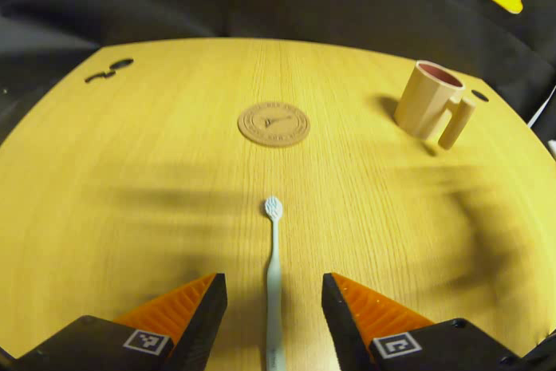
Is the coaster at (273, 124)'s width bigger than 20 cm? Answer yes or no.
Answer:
no
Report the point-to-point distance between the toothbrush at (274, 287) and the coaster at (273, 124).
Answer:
20.8 cm
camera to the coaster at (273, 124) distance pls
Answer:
30.4 cm
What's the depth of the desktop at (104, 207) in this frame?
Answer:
20.3 cm
